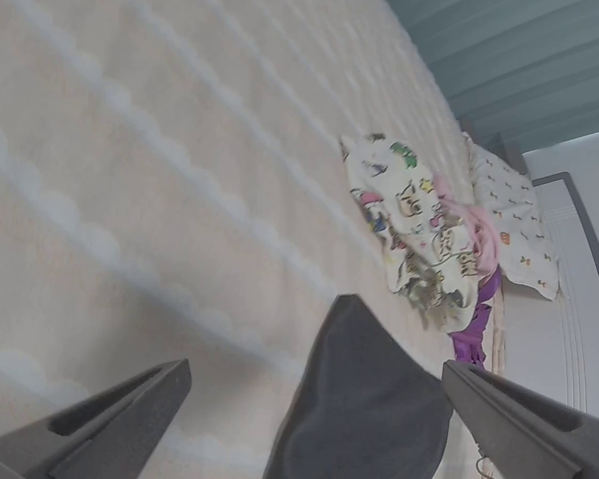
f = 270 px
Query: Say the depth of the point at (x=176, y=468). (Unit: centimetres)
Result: About 12.8 centimetres.
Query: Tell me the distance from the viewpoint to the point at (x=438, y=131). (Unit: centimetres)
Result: About 72.6 centimetres.
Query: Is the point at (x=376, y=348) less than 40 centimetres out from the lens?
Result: Yep.
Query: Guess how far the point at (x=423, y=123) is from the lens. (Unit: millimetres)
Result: About 627 millimetres.
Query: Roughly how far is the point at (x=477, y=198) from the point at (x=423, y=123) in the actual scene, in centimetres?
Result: About 44.5 centimetres.
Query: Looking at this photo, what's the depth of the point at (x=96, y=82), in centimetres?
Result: About 13.7 centimetres.
